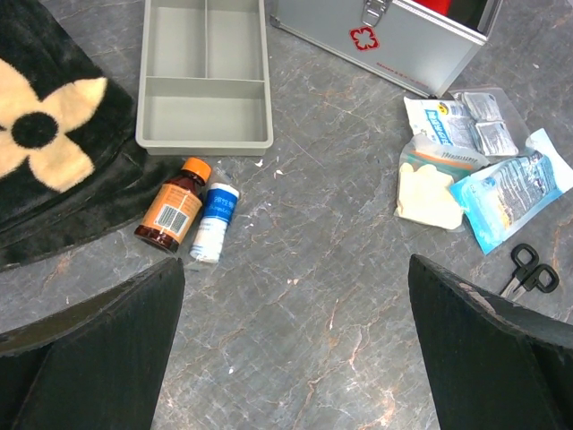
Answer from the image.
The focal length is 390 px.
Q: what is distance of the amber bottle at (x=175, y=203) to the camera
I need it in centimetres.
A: roughly 38.4 cm
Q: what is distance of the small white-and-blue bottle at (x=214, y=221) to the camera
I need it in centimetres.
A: roughly 39.6 cm
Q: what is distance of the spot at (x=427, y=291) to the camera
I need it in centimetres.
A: roughly 12.3 cm
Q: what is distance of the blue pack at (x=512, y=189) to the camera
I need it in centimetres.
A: roughly 46.7 cm
